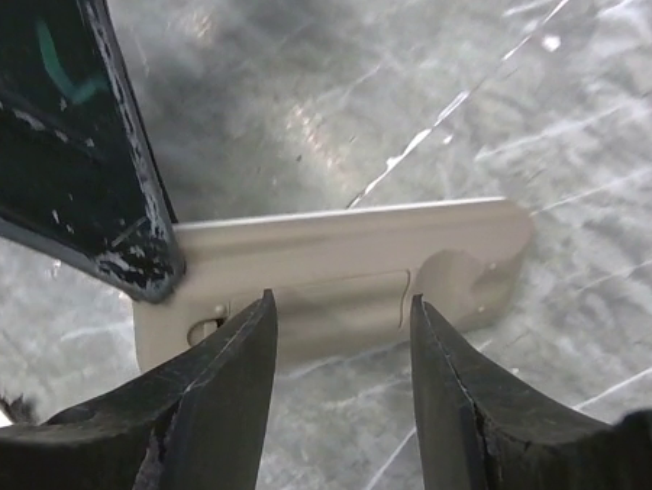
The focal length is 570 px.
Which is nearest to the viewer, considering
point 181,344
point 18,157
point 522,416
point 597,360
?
point 522,416

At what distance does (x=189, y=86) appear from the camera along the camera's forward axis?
23.2cm

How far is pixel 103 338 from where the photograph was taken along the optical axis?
22.4 cm

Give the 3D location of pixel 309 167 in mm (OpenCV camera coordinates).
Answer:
(-6, -31, 228)

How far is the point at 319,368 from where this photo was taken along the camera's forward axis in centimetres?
22.2

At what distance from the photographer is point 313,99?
0.231 meters

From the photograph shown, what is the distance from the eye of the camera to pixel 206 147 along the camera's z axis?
0.754 ft

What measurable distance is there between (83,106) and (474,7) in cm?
17.1

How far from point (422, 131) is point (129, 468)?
7.53 inches

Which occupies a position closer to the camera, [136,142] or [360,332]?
[136,142]

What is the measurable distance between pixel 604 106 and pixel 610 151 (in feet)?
0.063

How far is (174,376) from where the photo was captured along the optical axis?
9.6 cm

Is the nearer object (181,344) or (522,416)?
(522,416)

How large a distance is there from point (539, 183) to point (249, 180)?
117 millimetres

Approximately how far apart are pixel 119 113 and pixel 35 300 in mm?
127

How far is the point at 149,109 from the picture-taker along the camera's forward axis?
0.231 m

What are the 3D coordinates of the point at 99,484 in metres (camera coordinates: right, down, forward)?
(-0.021, 0.023, 0.055)

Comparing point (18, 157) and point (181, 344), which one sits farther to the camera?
point (181, 344)

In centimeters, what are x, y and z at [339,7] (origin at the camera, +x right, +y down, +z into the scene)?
(0.6, -9.8, 23.4)

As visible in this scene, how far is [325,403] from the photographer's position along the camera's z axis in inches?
8.68

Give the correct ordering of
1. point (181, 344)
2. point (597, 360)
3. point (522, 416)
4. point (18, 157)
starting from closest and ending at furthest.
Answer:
point (522, 416) → point (18, 157) → point (181, 344) → point (597, 360)

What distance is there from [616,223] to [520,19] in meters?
0.094

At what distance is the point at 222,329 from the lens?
0.123 m
